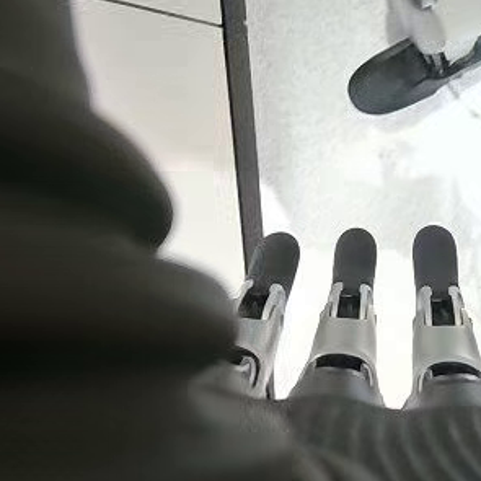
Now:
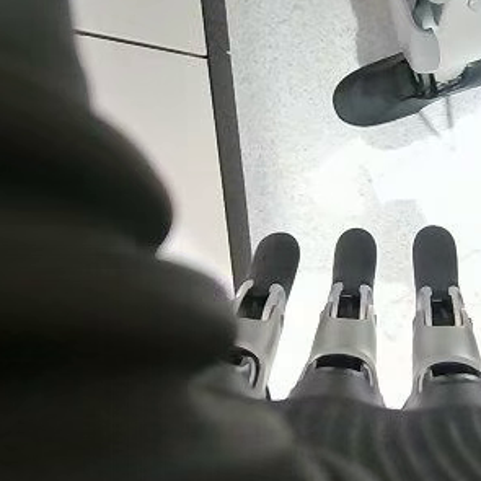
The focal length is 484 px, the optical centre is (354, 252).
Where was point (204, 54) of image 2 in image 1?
[219, 23]
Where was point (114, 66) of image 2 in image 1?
[130, 34]
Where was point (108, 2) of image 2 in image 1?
out of view
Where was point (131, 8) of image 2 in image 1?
out of view
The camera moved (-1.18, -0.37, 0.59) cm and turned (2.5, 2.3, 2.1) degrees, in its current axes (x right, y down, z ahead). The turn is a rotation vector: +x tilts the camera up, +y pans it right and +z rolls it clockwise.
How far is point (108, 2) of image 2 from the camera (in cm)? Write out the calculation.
Same point in image 1: out of view, so can't triangulate
Estimated depth ≈ 36.5 cm
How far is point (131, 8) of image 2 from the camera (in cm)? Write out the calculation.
Same point in image 1: out of view, so can't triangulate
Estimated depth ≈ 39.1 cm
